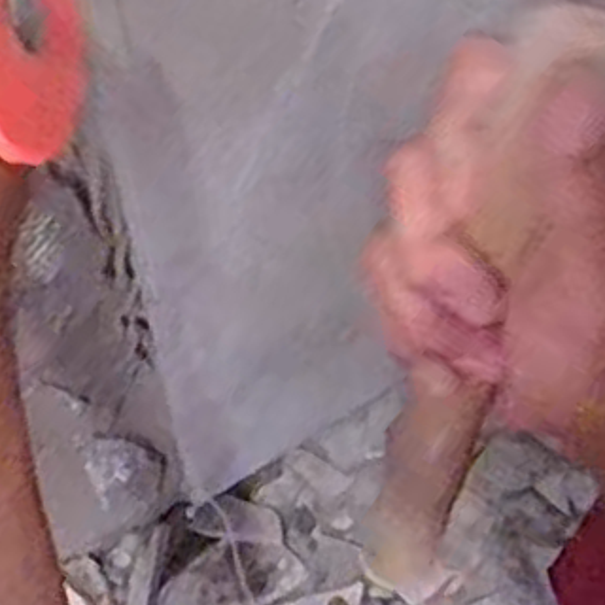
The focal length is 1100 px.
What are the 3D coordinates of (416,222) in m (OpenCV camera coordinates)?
(0.032, -0.023, 0.307)

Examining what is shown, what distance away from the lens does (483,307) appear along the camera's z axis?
31.0 cm

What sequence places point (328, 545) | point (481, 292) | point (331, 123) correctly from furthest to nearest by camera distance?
point (328, 545) > point (331, 123) > point (481, 292)

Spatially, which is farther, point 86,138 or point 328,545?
point 328,545

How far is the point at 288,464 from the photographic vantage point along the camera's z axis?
944mm

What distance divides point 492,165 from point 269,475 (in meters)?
0.676

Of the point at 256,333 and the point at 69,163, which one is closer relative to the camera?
the point at 69,163

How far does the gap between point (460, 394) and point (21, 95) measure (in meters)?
0.155

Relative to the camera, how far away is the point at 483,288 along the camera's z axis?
308 millimetres

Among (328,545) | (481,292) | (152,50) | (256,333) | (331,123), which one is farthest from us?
(328,545)

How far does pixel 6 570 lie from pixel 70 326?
0.916 feet

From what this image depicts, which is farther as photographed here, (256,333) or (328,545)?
(328,545)

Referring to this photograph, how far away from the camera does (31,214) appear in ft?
1.689

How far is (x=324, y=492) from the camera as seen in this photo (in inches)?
36.48

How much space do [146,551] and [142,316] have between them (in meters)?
0.280

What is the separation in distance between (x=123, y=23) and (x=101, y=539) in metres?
0.530

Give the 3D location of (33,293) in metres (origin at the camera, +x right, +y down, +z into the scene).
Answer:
(-0.137, -0.005, 0.563)

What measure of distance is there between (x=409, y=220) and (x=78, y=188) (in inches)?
9.95

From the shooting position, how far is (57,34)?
0.303m

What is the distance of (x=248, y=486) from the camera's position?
3.060 feet

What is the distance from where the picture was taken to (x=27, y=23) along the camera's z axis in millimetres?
285

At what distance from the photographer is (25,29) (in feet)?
0.933

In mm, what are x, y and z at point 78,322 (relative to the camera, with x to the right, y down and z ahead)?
(-124, 10, 610)
